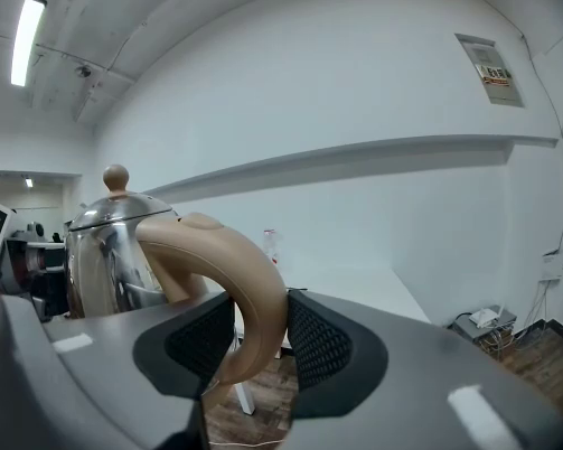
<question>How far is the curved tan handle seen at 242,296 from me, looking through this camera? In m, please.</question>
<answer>0.094 m</answer>
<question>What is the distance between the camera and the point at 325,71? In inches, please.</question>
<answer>28.2 in</answer>
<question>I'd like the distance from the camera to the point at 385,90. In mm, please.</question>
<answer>651 mm</answer>
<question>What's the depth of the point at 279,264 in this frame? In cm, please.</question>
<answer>111.7 cm</answer>
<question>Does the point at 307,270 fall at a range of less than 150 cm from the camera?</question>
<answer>yes</answer>
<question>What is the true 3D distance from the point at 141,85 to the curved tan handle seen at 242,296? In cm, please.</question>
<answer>248.0 cm</answer>
